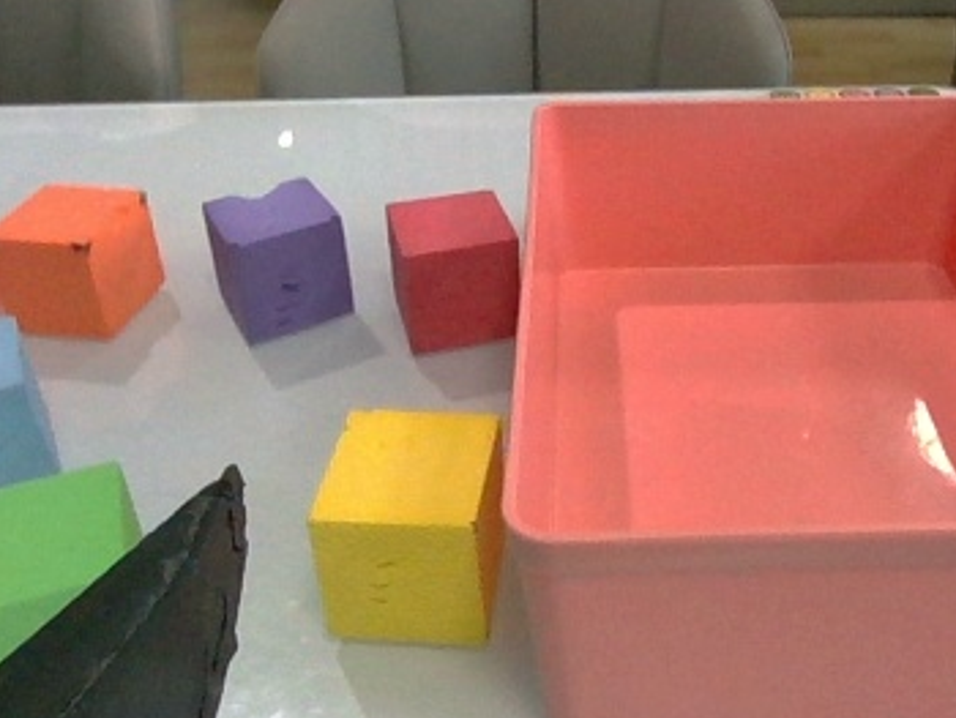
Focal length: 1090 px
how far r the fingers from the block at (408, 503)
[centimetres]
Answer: About 29.9 cm straight-line.
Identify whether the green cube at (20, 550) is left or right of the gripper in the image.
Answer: My answer: left.
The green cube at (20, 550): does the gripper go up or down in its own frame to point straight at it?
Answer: Move the gripper down.
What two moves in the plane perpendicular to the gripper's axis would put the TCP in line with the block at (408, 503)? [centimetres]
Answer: Go 6.4 cm to the left and 20.1 cm down.
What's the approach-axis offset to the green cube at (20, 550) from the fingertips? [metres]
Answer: 0.188 m along the approach axis.
